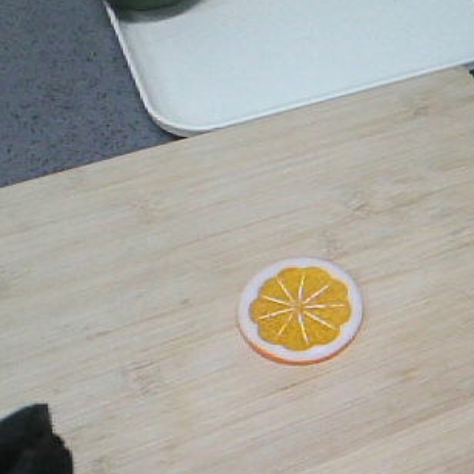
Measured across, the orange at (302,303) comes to 0.056 m.
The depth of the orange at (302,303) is 0.342 m.
